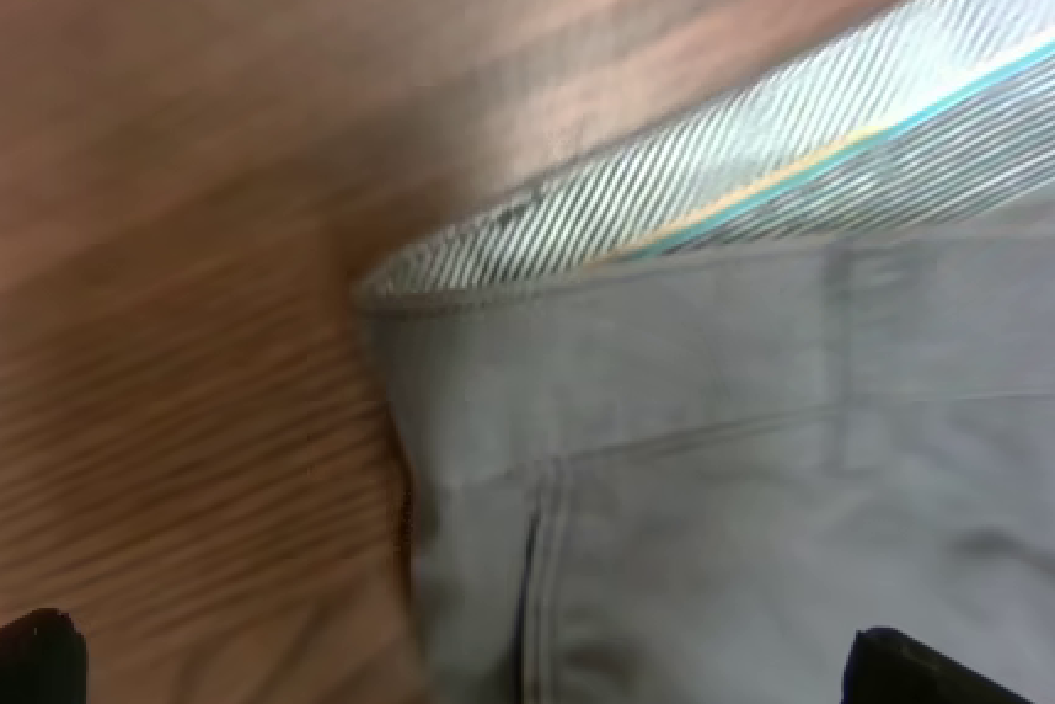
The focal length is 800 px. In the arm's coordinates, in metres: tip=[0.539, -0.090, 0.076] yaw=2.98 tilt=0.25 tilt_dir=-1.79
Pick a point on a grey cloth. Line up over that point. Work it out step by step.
Grey cloth: pixel (768, 446)
Going straight down, the gripper lands at: (458, 453)
Offset right in the picture: about 0.069 m
Offset up in the picture: about 0.002 m
Picture right, in the arm's axes = (cos(yaw), sin(yaw)) = (cos(2.98), sin(2.98)) = (-0.987, 0.161)
Picture up, in the arm's axes = (-sin(yaw), cos(yaw)) = (-0.161, -0.987)
Move = offset right * picture right + offset up * picture up = 0.069 * (-0.987, 0.161) + 0.002 * (-0.161, -0.987) = (-0.068, 0.009) m
New position = tip + move = (0.539, -0.090) + (-0.068, 0.009) = (0.471, -0.081) m
Length of the move = sqrt((-0.068)^2 + 0.009^2) = 0.069 m
Lined up before the move (within 0.02 m)? 0.069 >= 0.02, so no
